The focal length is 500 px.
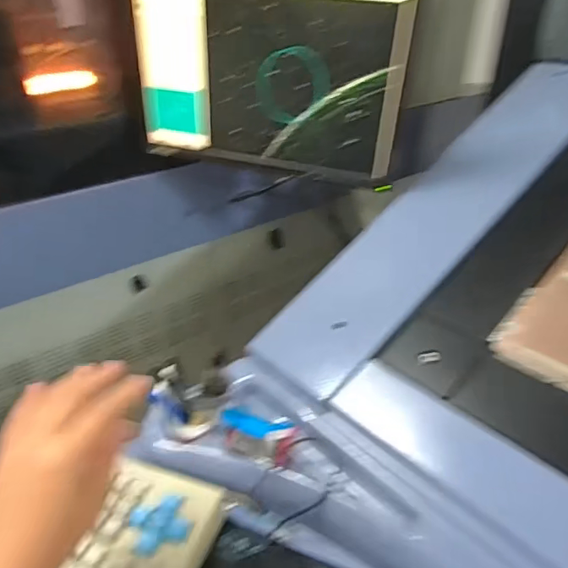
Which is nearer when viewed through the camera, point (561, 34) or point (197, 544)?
point (197, 544)

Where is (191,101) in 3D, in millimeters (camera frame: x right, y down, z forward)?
(-129, -251, 696)

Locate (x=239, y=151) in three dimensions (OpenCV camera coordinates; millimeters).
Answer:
(-65, -188, 720)

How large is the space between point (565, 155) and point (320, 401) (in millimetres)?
427

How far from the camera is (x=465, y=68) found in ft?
3.89

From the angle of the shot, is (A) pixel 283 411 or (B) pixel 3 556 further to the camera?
(A) pixel 283 411

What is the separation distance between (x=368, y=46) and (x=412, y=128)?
74.7cm

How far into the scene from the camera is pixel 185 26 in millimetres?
642

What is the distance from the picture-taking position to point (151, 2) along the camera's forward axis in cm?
64.6

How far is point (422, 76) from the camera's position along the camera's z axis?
4.036ft

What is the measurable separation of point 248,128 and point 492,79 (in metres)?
0.70

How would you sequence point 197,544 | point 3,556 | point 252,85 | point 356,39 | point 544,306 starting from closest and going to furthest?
point 3,556, point 197,544, point 544,306, point 356,39, point 252,85

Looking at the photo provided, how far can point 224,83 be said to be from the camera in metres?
0.67

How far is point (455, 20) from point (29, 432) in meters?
1.21

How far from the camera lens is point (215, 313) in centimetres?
113.7

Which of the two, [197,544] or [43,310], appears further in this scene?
[43,310]

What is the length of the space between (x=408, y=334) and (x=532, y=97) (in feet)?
1.44

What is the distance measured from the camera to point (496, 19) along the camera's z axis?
107.3 cm

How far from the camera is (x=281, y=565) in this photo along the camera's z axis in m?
0.41

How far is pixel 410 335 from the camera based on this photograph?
523mm

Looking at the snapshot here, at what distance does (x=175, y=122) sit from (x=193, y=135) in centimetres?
3.2

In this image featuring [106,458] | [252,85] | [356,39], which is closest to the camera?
[106,458]

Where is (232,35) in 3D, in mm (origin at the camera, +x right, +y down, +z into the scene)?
(-65, -310, 634)
